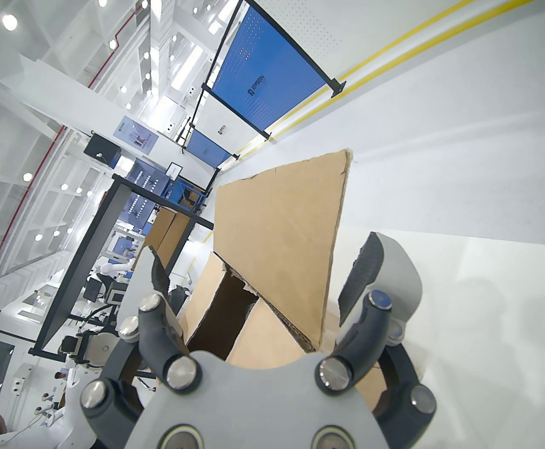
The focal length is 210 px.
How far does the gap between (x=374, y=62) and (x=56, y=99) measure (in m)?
4.478

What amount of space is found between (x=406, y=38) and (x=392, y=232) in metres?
1.860

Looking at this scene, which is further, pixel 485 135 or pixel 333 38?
pixel 333 38

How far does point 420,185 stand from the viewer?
92.0 centimetres

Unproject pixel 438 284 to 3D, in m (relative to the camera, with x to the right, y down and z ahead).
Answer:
(0.182, 0.071, 0.220)

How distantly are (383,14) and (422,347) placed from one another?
195.4cm

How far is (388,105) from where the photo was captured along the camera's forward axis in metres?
1.350

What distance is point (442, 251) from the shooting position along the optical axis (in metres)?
0.231

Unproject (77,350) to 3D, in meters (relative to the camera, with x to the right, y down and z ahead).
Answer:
(-0.290, 0.195, 0.284)

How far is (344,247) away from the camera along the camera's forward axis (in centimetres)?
35.7

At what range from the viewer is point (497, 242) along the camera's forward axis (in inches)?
7.52

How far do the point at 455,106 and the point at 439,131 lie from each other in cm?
15.2

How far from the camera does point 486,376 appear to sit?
15.7cm

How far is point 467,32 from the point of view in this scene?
105.4 centimetres

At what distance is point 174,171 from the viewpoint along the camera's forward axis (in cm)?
351.3

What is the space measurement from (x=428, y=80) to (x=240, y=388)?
169.2cm

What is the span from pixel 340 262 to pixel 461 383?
20.2 cm

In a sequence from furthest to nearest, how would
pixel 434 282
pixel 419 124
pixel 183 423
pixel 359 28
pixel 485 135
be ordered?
pixel 359 28, pixel 419 124, pixel 485 135, pixel 434 282, pixel 183 423

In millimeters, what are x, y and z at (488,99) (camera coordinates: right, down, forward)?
(967, -537, 839)

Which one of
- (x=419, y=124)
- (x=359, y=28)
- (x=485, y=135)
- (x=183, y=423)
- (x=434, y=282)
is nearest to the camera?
(x=183, y=423)

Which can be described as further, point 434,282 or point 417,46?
point 417,46

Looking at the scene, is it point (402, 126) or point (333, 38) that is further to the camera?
point (333, 38)

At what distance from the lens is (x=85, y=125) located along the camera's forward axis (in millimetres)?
3139
